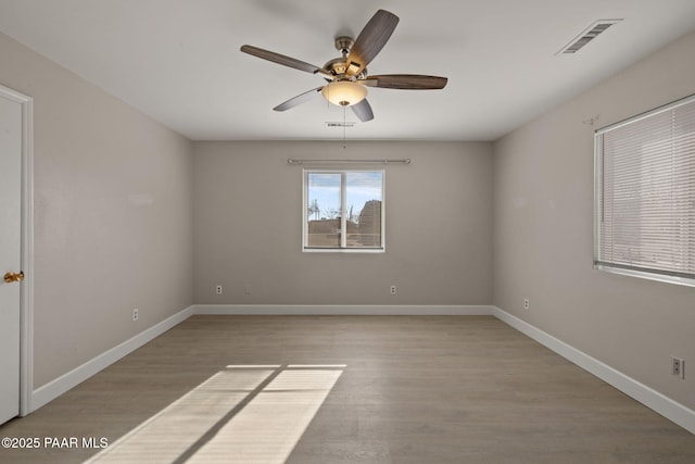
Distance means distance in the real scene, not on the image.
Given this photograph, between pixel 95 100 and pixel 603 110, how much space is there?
4229 millimetres

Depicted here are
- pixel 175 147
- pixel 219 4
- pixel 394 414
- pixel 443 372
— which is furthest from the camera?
pixel 175 147

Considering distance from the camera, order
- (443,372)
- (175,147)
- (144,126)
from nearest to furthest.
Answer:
(443,372), (144,126), (175,147)

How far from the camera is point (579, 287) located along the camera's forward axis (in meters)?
3.29

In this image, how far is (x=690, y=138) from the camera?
2275 millimetres

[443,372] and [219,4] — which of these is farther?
[443,372]

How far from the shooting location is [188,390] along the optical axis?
2.77 meters

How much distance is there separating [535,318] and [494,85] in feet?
8.39

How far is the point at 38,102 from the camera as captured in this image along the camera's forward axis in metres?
2.48

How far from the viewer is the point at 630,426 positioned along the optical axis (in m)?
2.28

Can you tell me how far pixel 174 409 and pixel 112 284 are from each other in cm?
147

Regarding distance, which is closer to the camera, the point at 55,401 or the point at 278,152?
the point at 55,401

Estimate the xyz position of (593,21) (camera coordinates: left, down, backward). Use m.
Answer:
(-1.43, -1.22, -2.10)

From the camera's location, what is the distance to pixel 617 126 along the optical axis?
2826 mm

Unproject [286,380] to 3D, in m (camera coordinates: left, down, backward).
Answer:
(0.50, 1.21, -2.96)

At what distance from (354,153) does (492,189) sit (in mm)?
2019

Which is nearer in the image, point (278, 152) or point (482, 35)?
point (482, 35)

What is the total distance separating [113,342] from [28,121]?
6.51 feet

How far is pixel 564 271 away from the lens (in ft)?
11.6

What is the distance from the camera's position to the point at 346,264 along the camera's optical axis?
16.9 feet

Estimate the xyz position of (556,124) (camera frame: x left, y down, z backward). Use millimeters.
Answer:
(-2087, -1074, -3621)

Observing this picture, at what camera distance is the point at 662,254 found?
2.46 m

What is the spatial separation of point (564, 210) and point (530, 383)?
1.67 metres
